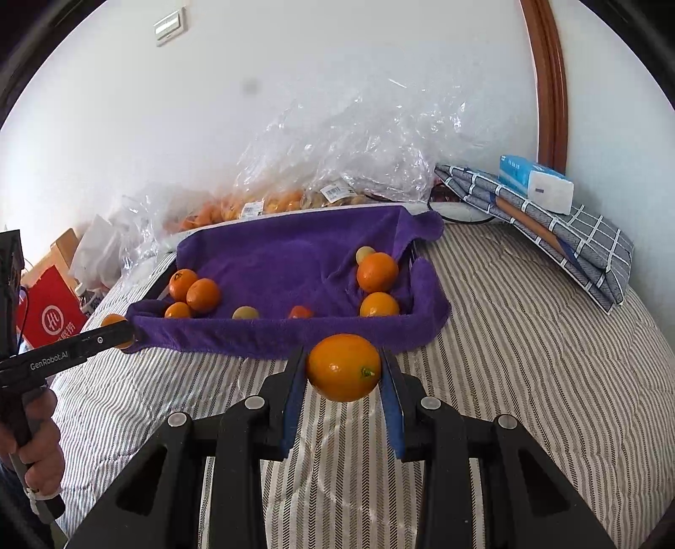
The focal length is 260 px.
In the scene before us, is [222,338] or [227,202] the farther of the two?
[227,202]

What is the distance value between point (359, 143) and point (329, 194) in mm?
107

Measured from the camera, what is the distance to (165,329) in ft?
0.730

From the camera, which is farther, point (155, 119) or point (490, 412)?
point (155, 119)

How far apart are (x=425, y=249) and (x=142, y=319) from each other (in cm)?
35.1

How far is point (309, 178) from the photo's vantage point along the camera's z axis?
17.49 inches

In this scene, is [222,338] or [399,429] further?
[222,338]

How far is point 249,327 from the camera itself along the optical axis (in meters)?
0.202

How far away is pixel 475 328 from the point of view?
0.681 ft

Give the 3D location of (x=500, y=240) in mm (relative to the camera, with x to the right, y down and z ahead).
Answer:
(219, -64, 309)

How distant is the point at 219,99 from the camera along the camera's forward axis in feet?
1.289

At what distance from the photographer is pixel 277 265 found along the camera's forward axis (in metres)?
0.321

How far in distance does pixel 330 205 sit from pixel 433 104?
0.299 m

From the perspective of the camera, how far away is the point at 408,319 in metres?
0.183

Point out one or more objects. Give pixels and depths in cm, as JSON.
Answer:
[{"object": "purple towel", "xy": [291, 262], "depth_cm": 31.8}, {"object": "striped bed", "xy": [527, 338], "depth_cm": 18.5}]

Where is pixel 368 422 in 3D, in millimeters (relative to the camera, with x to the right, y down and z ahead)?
(17, 93, 162)

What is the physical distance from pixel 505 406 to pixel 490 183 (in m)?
0.272

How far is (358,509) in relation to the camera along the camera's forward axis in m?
0.114
